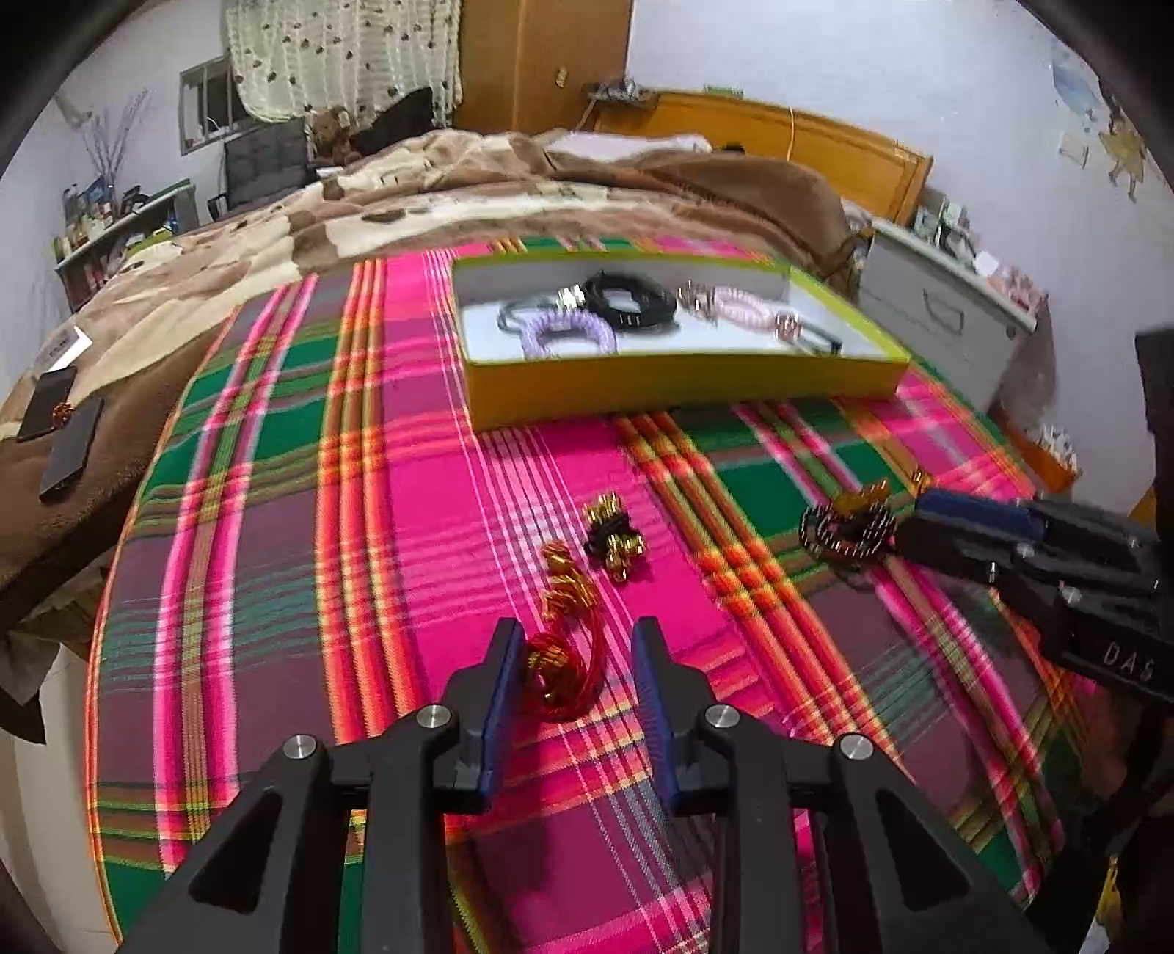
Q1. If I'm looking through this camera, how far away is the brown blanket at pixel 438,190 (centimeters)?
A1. About 81.1 cm

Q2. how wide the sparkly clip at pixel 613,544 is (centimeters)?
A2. About 1.7 cm

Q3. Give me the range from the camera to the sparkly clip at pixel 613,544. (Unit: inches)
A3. About 5.7 in

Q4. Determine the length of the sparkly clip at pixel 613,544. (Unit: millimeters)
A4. About 27 mm

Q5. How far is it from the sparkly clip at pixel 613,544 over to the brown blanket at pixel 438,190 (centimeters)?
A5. About 106.7 cm

